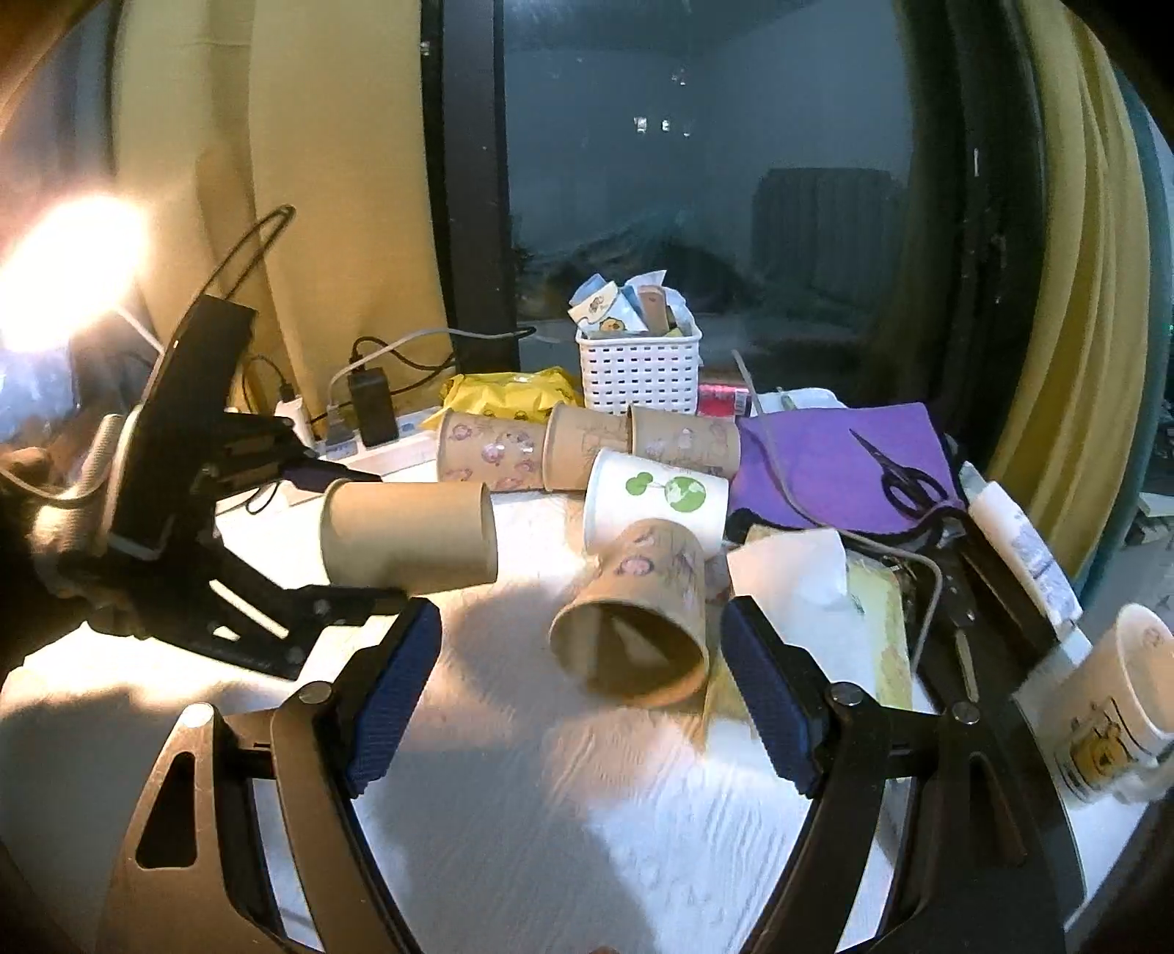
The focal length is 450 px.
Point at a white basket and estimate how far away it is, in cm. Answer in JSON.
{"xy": [650, 372], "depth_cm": 35.8}
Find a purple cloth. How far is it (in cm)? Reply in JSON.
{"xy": [833, 478], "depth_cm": 31.0}
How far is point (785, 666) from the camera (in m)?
0.08
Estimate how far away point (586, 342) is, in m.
0.35
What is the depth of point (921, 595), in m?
0.20
